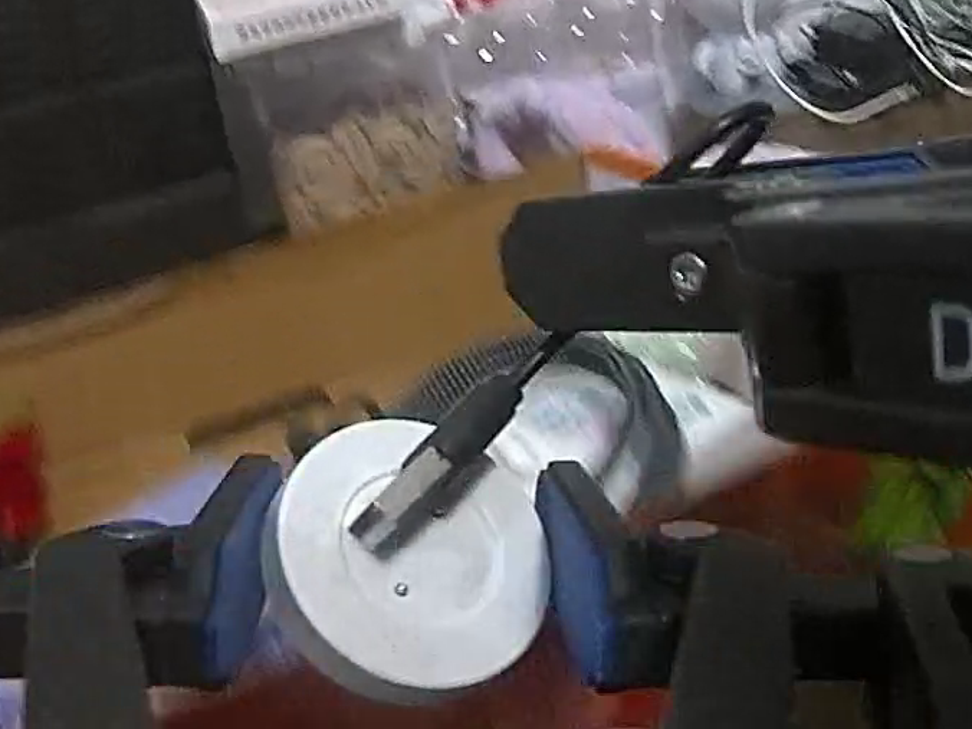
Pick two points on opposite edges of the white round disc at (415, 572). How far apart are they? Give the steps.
Real span ≈ 3.7 cm
Opposite edges: (279, 497), (533, 638)
Span in pixels = √((533 − 279)² + (638 − 497)²) = 291 px
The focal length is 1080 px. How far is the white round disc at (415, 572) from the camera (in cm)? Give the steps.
Distance from the camera = focal length × real span / span in pixels = 1080 × 3.7 / 291 = 13.7 cm
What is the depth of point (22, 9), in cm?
50.4
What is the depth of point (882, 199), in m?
0.08
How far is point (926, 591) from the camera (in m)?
0.09
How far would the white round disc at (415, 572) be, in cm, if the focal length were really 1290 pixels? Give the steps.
Distance from the camera = focal length × real span / span in pixels = 1290 × 3.7 / 291 = 16.4 cm
